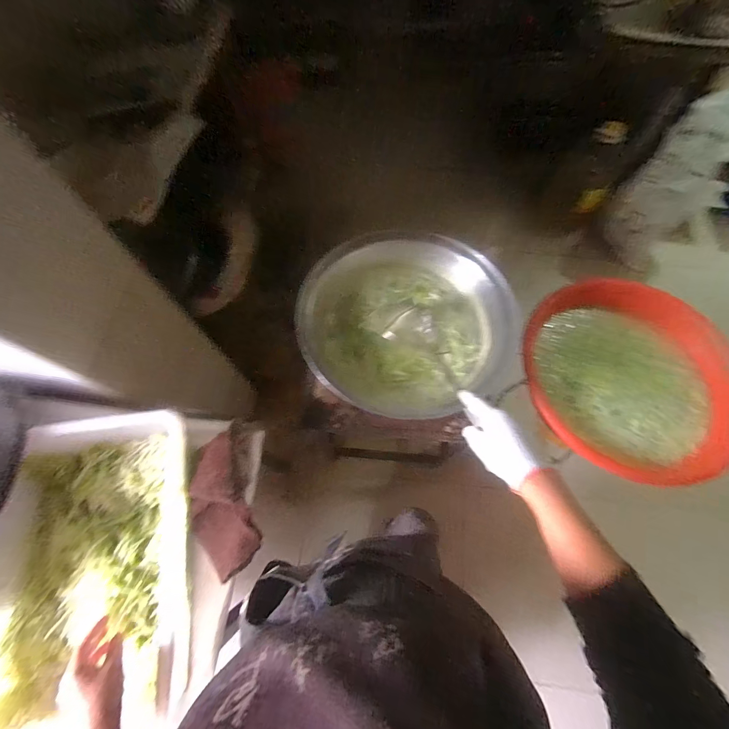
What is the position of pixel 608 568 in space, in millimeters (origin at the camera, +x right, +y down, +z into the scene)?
(257, 215, 362)

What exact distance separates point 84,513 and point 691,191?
244.3 cm

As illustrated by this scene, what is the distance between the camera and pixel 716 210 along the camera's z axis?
6.032ft

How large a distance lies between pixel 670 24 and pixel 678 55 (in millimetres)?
138

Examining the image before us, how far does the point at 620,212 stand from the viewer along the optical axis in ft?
5.637

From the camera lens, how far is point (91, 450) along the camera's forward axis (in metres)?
0.643

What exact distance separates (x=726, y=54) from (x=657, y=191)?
48.0cm

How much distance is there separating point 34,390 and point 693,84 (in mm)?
2359

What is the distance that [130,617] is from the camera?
0.575 m

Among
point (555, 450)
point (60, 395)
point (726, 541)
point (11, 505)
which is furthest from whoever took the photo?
point (726, 541)

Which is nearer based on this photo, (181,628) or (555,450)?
(181,628)

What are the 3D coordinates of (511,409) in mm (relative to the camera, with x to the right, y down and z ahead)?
(634, 196, 1479)

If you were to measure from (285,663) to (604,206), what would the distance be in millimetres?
2209

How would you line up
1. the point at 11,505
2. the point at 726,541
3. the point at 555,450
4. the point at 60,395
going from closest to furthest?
1. the point at 11,505
2. the point at 60,395
3. the point at 555,450
4. the point at 726,541

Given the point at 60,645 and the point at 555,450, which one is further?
the point at 555,450

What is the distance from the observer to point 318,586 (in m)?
0.385

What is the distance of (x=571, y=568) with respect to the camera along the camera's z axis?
1.242 ft

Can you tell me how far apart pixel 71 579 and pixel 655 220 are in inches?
96.89

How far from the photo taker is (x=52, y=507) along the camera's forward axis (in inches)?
24.23

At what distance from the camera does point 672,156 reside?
150.7 cm

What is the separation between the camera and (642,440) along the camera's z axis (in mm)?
906

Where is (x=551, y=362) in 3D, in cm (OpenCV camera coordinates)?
(53.8, -0.5, 98.5)
